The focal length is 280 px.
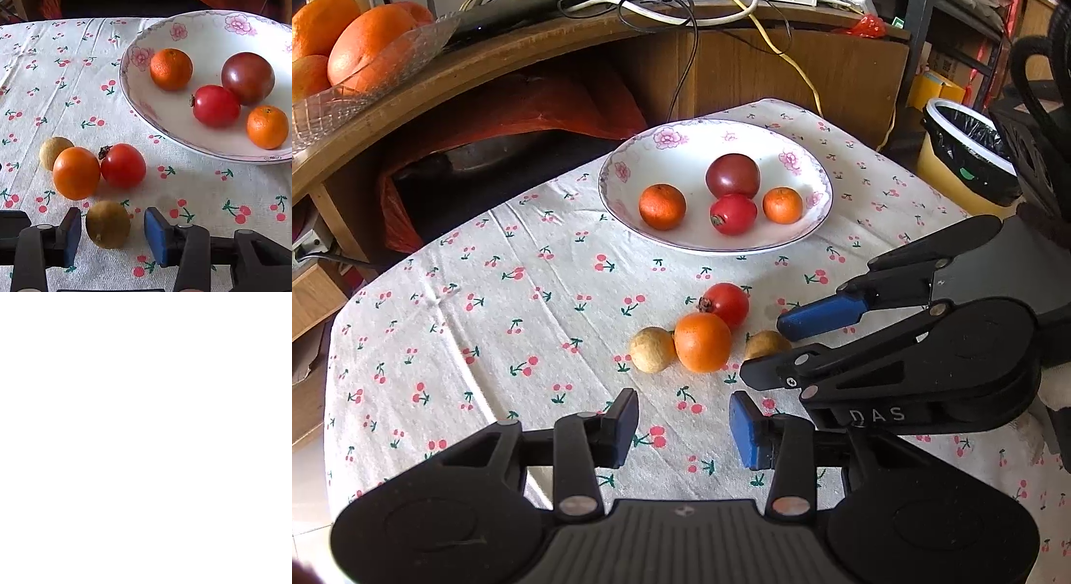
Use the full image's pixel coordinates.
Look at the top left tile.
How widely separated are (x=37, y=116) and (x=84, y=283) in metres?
0.146

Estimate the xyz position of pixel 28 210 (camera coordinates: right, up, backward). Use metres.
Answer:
(-0.079, -0.044, -0.173)

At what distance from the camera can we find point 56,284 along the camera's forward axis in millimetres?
143

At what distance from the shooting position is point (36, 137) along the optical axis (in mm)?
212

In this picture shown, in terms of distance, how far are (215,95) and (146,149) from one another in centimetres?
6.2

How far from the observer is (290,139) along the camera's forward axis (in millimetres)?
175

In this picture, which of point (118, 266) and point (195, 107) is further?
point (195, 107)

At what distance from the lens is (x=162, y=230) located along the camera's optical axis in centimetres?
10.9

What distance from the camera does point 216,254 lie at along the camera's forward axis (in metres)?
0.090

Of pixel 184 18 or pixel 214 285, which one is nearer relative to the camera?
pixel 214 285

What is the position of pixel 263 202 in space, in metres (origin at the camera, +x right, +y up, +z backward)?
(0.076, -0.036, -0.164)

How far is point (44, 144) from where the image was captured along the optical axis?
0.183 meters

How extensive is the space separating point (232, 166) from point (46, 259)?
0.135 m

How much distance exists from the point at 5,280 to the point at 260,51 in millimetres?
279

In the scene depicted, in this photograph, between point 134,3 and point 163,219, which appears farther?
point 134,3

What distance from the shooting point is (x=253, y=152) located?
0.173 meters

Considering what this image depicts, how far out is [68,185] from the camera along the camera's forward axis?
15.9cm
